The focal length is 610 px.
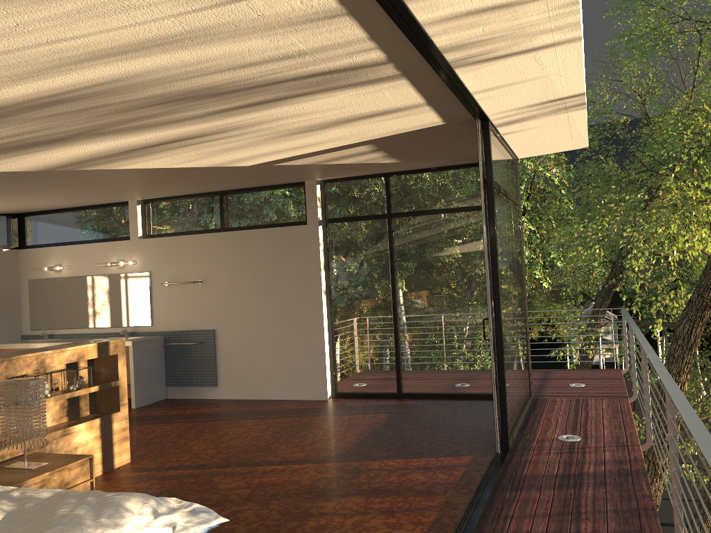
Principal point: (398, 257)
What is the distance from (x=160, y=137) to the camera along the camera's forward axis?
358 cm

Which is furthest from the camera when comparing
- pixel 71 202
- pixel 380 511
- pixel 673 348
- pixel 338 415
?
pixel 673 348

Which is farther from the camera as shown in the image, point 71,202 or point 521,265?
point 71,202

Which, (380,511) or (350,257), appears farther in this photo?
(350,257)

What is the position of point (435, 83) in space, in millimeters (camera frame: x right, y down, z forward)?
(223, -1035, 3655)

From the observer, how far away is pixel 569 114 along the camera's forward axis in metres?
5.15

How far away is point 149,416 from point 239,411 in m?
0.97

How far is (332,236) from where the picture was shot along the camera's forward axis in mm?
6971

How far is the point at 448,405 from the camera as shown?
20.4 feet

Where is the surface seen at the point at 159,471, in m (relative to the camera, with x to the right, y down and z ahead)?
(-1.77, 1.59, 4.55)

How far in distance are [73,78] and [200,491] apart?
2.72m

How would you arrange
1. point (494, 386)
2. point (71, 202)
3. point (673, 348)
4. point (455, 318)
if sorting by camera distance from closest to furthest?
1. point (494, 386)
2. point (455, 318)
3. point (71, 202)
4. point (673, 348)

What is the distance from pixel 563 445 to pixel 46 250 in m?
7.00

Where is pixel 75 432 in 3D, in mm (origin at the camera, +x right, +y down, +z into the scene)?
(-2293, 1240, 4353)

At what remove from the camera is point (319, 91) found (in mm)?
3386

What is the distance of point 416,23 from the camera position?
276cm

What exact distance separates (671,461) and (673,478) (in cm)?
8

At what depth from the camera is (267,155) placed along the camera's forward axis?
14.5ft

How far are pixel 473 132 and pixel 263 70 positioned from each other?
94.5 inches

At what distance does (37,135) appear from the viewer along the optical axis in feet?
10.4

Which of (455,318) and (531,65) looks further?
(455,318)

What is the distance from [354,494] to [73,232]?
6.11 m

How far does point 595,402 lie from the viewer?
5.94 metres
